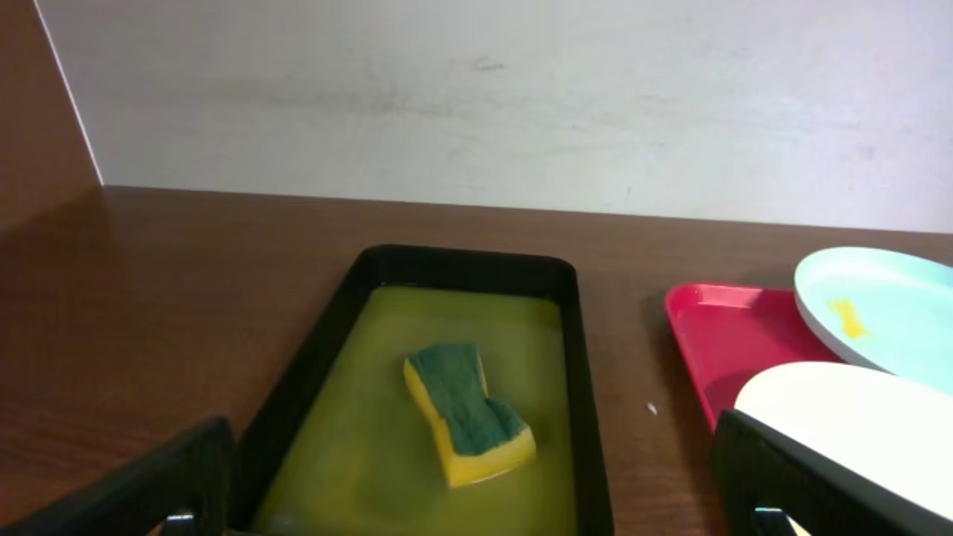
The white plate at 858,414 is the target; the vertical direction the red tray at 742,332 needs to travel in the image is down.
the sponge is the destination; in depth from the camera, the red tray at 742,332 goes closer
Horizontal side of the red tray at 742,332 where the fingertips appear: left
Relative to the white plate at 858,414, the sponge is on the left in the image.
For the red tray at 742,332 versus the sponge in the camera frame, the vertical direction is up.
